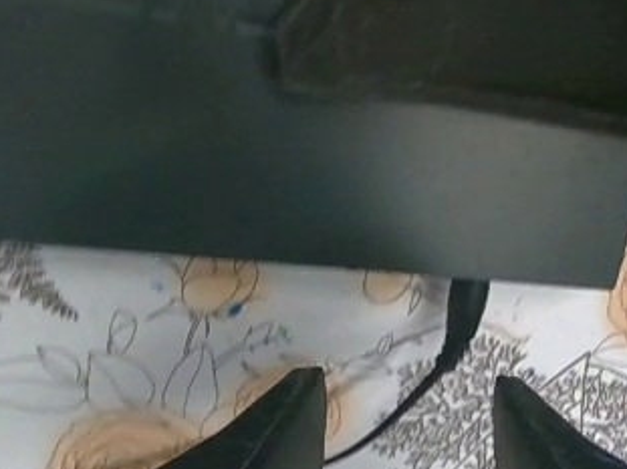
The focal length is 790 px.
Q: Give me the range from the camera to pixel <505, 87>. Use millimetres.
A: Approximately 120 millimetres
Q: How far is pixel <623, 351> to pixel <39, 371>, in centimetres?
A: Approximately 14.5 centimetres
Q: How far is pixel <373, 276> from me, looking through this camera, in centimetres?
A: Approximately 18.6 centimetres
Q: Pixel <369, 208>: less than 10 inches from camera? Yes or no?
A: Yes
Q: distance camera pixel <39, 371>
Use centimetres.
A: Approximately 18.6 centimetres
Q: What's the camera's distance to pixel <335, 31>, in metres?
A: Approximately 0.129 metres
